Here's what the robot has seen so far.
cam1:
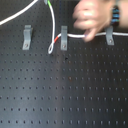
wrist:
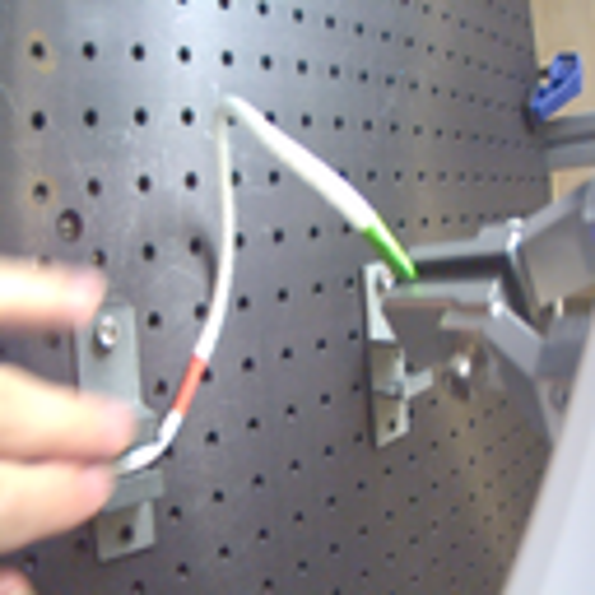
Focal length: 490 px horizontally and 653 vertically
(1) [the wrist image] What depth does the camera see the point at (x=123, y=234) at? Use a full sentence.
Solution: The picture puts the point at (x=123, y=234) at a depth of 21.4 cm.
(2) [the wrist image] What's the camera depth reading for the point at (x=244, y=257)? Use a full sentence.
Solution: The depth at the point at (x=244, y=257) is 25.2 cm.
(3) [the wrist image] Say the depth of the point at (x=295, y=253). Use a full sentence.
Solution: The estimated depth of the point at (x=295, y=253) from the camera is 27.2 cm.
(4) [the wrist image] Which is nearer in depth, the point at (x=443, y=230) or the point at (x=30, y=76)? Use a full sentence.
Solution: Depth-wise, of the point at (x=443, y=230) and the point at (x=30, y=76), the nearer is the point at (x=30, y=76).
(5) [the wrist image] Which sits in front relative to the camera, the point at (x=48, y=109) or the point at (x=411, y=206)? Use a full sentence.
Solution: Of the two, the point at (x=48, y=109) and the point at (x=411, y=206), the one nearest the camera is the point at (x=48, y=109).
